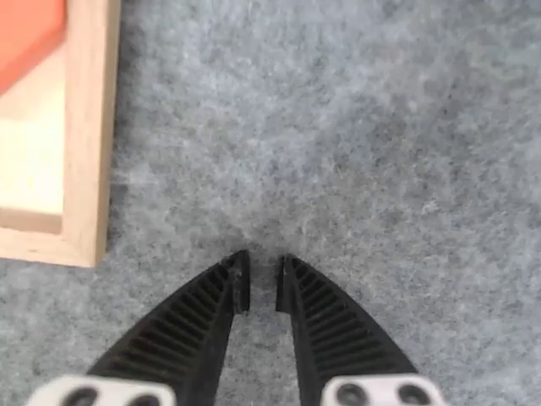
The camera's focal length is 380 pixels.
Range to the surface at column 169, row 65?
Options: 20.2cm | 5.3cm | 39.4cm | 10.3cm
10.3cm
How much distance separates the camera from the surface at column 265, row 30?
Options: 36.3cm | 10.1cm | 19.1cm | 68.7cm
10.1cm
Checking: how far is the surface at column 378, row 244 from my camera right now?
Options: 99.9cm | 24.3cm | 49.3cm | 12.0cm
12.0cm
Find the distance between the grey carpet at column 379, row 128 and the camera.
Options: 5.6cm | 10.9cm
10.9cm
